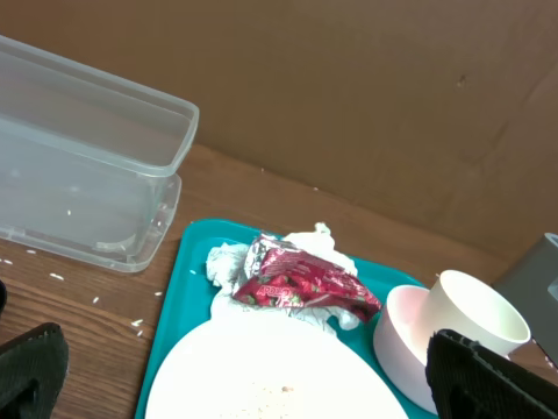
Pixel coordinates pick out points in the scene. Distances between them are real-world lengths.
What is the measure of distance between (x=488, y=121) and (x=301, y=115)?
0.28 meters

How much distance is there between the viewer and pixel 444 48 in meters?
0.53

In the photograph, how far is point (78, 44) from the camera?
1.759 ft

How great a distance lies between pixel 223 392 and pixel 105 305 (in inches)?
4.48

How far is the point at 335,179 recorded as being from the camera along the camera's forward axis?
24.89 inches

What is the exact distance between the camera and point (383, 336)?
1.071ft

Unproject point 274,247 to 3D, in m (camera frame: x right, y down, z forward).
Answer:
(-0.004, 0.032, 0.326)

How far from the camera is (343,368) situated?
0.980ft

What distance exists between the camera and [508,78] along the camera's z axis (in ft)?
1.80

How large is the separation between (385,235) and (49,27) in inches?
23.12

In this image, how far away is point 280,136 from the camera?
59.8 cm

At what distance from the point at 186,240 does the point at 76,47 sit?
1.265ft

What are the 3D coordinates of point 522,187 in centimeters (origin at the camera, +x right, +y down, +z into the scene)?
(38.7, -3.4, 62.9)

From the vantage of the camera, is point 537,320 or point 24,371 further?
point 537,320

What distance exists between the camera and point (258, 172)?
0.60m

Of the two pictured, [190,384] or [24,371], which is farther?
[190,384]

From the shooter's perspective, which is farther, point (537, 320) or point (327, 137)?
point (327, 137)

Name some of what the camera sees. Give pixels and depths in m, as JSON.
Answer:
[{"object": "wrapper", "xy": [300, 281], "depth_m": 0.337}]
